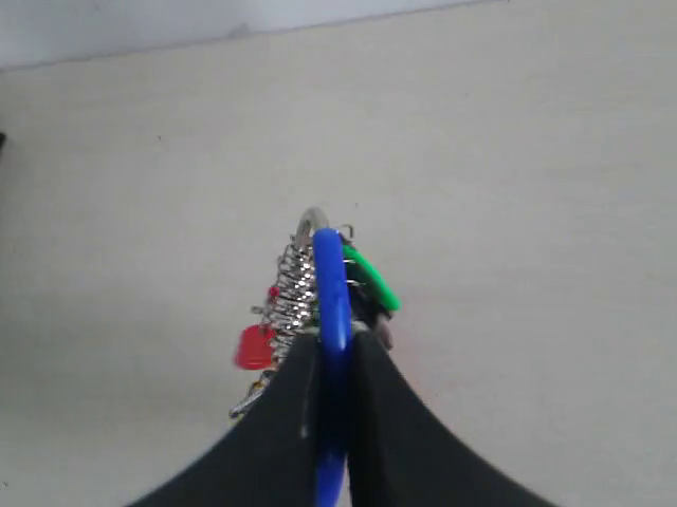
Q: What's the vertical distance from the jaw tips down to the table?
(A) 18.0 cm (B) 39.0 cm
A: (A) 18.0 cm
